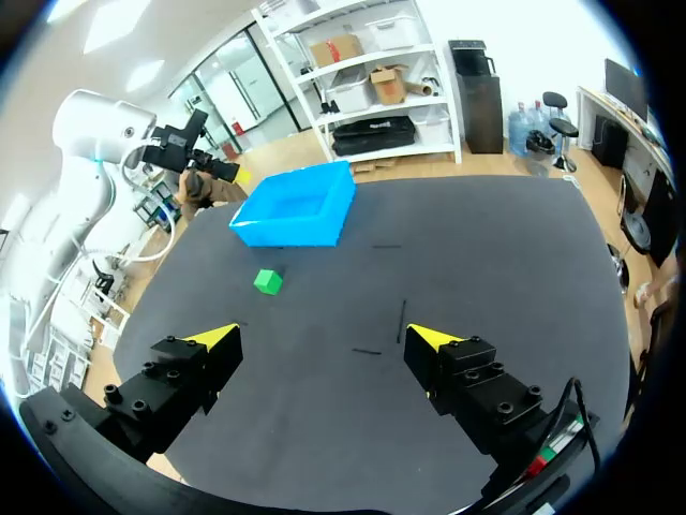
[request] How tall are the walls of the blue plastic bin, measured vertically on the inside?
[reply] approximately 70mm
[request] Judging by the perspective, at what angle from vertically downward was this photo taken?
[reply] approximately 43°
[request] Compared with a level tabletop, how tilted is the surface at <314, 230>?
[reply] approximately 87°
